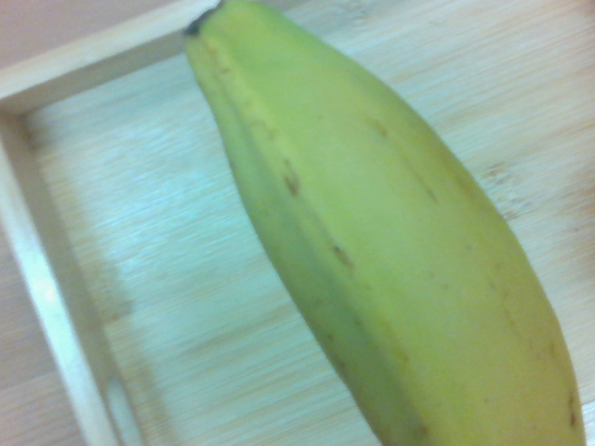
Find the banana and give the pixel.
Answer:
(378, 290)

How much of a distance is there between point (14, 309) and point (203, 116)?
8.8 centimetres

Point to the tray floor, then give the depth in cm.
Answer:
(182, 304), 23.8 cm

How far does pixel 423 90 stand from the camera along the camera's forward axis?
0.777 ft

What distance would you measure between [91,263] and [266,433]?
0.256 feet

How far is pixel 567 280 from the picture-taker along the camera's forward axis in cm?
23.8

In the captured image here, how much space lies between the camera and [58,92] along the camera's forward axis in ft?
0.768

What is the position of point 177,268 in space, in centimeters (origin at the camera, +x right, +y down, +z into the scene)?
(-3.9, 1.5, 23.9)

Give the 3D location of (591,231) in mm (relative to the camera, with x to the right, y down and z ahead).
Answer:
(93, 3, 239)

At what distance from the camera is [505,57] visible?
238mm

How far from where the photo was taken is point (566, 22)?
0.784 feet

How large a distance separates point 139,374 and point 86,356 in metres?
0.022

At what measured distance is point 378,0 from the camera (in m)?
0.236

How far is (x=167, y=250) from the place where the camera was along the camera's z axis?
23.9 centimetres

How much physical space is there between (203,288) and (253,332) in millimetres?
22

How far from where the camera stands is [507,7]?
0.238 metres
